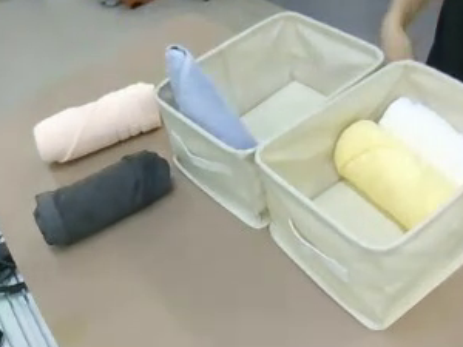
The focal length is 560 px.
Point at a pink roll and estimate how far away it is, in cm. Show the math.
Position in the image: (71, 133)
Edge pixels: (89, 103), (106, 147)
Size in pixels = sqrt((106 - 89)^2 + (147 - 103)^2) = 47 px
True size ≈ 7.8 cm
Distance from the camera = focal length * true size / size in pixels = 560 * 7.8 / 47 = 92.9 cm
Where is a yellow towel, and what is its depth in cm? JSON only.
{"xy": [372, 159], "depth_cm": 69.9}
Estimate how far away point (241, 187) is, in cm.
72.8
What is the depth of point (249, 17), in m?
2.83
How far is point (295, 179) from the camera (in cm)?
72.5
